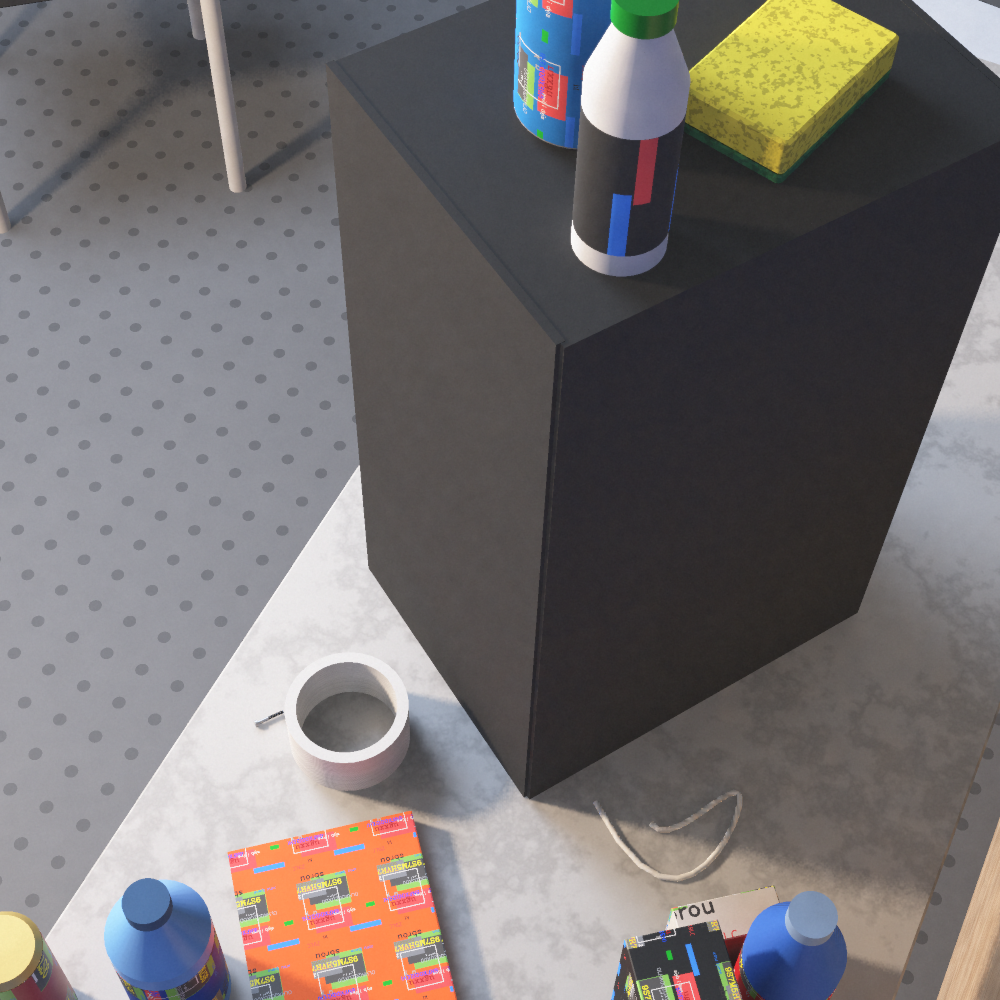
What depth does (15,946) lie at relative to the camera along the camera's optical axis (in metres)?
1.082

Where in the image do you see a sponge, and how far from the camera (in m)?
(786, 82), 0.917 m

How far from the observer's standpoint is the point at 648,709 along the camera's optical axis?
1.288 metres

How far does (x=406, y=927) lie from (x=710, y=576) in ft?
1.087

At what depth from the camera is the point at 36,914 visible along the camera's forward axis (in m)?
2.090

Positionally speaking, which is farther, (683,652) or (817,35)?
(683,652)

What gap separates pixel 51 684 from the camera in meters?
2.268

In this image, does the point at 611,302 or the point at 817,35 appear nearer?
the point at 611,302

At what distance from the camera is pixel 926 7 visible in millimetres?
2374

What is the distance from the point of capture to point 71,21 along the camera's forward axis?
9.876 ft

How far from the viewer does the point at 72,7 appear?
303.1cm

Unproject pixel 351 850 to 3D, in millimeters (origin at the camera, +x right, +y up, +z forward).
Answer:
(-108, -256, 1246)

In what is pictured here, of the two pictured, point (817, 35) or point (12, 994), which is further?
point (12, 994)

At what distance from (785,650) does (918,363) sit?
1.111ft

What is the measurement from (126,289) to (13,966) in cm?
172.6

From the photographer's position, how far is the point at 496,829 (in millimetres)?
1276

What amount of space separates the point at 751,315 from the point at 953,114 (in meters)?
0.163

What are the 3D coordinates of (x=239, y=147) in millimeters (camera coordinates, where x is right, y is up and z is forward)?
(-414, 560, 2712)
